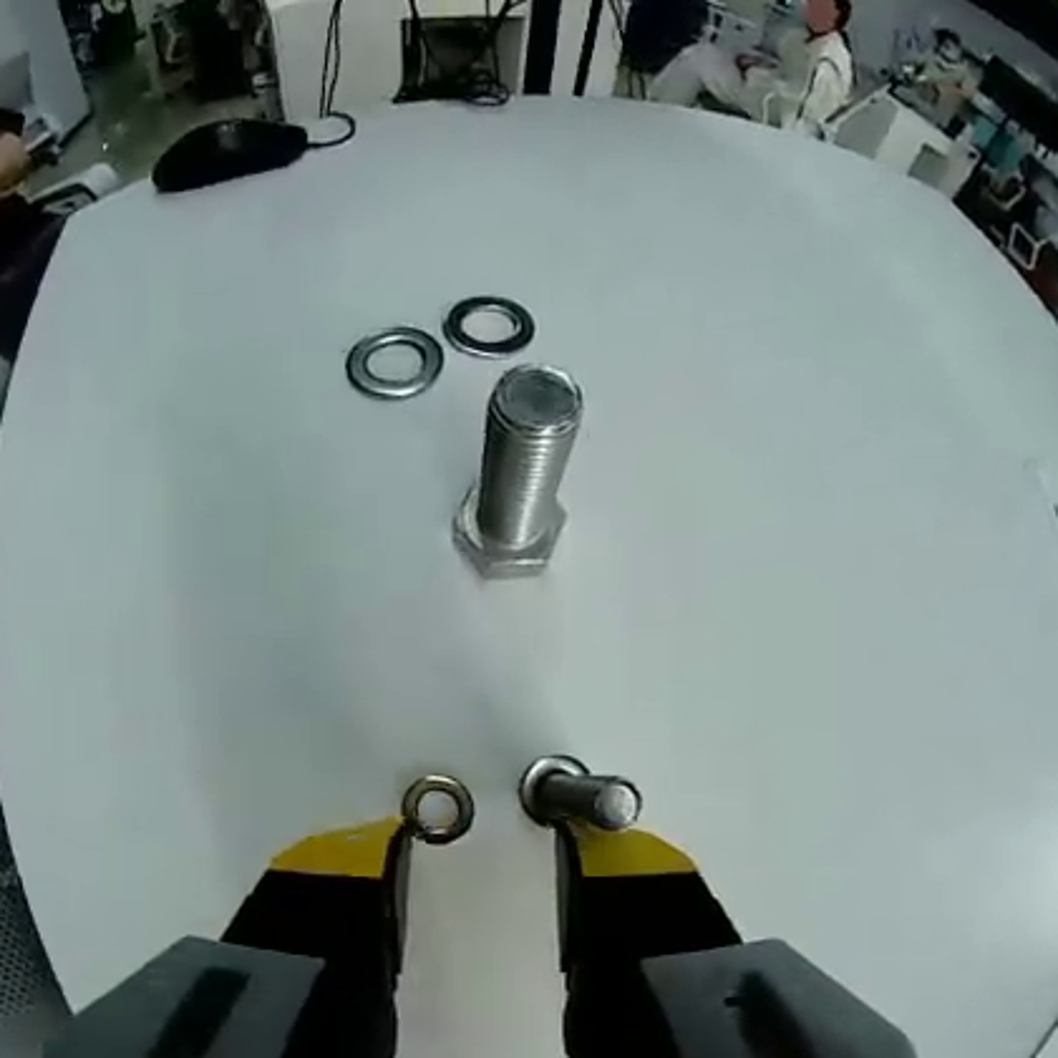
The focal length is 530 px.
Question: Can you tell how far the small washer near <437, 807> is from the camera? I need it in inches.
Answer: ~5.2 in

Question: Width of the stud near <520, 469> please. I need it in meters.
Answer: ~0.019 m

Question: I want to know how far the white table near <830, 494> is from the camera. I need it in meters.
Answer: ~0.168 m

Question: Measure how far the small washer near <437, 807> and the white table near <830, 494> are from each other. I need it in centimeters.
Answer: ~18.1 cm

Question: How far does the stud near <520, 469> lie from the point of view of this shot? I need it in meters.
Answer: ~0.110 m

